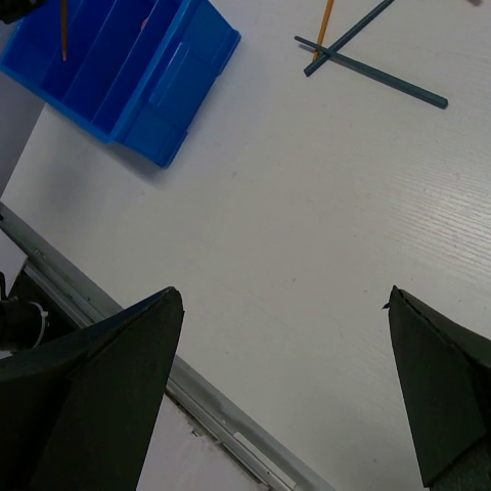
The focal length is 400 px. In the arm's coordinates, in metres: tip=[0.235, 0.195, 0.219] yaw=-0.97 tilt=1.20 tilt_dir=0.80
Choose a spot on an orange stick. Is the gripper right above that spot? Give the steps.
Orange stick: at (325, 20)
Going straight down, the gripper lands at: (410, 332)
Gap right in the picture ≈ -0.063 m
Gap up in the picture ≈ 0.329 m
Picture right, in the arm's axes = (cos(yaw), sin(yaw)) = (cos(-0.97), sin(-0.97)) = (0.565, -0.825)
Picture up, in the arm's axes = (-sin(yaw), cos(yaw)) = (0.825, 0.565)
Move = gap right × picture right + gap up × picture up = -0.063 × (0.565, -0.825) + 0.329 × (0.825, 0.565) = (0.236, 0.238) m
Target = tip + move = (0.235, 0.195) + (0.236, 0.238) = (0.471, 0.433) m
Length of the move = √(0.236² + 0.238²) = 0.335 m
Lined up (within 0.02 m)? 0.335 ≥ 0.02, so no
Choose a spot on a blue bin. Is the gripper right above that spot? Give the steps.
Blue bin: at (152, 81)
Going straight down, the gripper lands at: (410, 332)
Gap right in the picture ≈ -0.233 m
Gap up in the picture ≈ 0.263 m
Picture right, in the arm's axes = (cos(yaw), sin(yaw)) = (cos(-0.97), sin(-0.97)) = (0.565, -0.825)
Picture up, in the arm's axes = (-sin(yaw), cos(yaw)) = (0.825, 0.565)
Move = gap right × picture right + gap up × picture up = -0.233 × (0.565, -0.825) + 0.263 × (0.825, 0.565) = (0.085, 0.341) m
Target = tip + move = (0.235, 0.195) + (0.085, 0.341) = (0.320, 0.536) m
Length of the move = √(0.085² + 0.341²) = 0.351 m
Lined up (within 0.02 m)? 0.351 ≥ 0.02, so no
